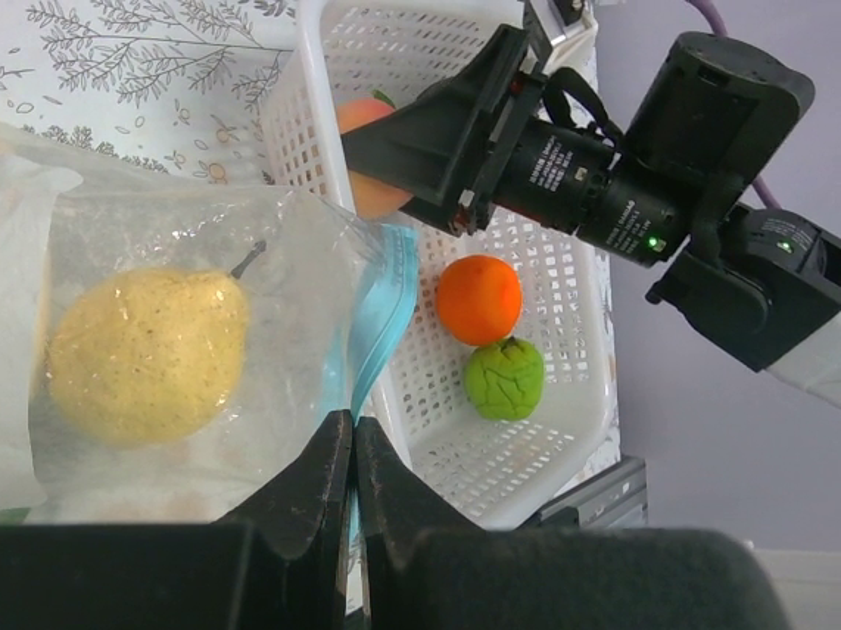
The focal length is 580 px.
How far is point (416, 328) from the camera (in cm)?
47.9
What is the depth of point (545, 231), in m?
0.482
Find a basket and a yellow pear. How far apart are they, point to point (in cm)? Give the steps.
Basket: pixel (495, 470), depth ≈ 45.0 cm
Yellow pear: pixel (149, 346), depth ≈ 23.1 cm
Offset in the image plane ≈ 21.2 cm
Depth offset = 45.0 - 23.1 = 21.9 cm
Straight-line distance = √(offset in the image plane² + depth offset²) = √(21.2² + 21.9²) = 30.5 cm
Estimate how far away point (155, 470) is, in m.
0.331
